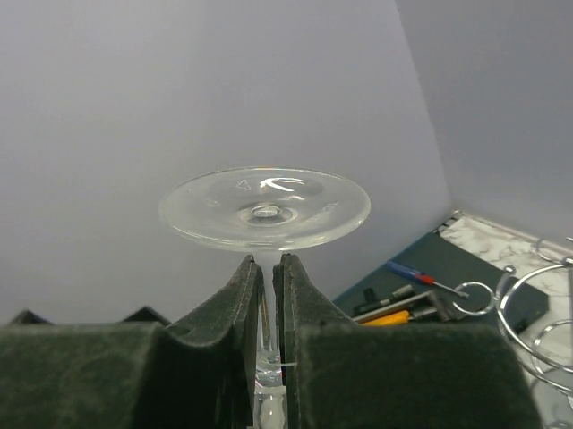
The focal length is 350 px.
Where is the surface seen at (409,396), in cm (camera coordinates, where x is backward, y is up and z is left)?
(-2.9, -1.5, -1.0)

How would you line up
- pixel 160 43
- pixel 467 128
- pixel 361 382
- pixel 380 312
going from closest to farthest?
pixel 361 382
pixel 160 43
pixel 380 312
pixel 467 128

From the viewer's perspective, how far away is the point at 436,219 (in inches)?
36.99

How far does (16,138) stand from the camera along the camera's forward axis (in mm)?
498

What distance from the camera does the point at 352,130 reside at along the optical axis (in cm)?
74.1

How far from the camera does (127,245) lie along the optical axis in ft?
2.024

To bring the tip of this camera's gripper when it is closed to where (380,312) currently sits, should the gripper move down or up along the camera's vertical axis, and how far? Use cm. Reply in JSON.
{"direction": "down", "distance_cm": 16.8}

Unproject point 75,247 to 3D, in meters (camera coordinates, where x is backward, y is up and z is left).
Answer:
(-0.582, -0.050, 0.358)

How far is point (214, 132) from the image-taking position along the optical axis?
2.040ft

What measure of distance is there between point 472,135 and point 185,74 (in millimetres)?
587

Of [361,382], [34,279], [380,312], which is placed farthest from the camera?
[380,312]

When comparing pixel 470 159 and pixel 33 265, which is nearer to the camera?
pixel 33 265

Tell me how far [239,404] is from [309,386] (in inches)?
2.08

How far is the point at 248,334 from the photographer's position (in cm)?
8.6

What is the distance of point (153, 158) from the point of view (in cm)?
59.2

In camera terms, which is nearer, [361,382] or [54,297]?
[361,382]

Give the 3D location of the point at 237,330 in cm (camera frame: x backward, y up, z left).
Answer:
(-7.5, -2.4, 1.1)

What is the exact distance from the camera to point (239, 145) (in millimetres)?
650

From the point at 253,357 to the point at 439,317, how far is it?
24.29 inches

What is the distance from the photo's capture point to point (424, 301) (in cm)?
66.9

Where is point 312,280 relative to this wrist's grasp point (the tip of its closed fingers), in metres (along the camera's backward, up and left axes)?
(-0.679, -0.129, -0.061)

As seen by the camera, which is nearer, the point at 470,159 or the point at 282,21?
the point at 282,21

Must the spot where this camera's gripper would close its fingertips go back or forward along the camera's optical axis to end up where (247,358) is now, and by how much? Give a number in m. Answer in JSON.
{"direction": "back", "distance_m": 0.065}

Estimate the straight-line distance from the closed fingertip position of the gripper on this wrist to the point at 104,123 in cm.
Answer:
51.1

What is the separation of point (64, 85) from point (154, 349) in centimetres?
59.2

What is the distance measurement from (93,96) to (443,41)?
625mm

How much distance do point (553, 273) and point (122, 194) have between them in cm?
80.8
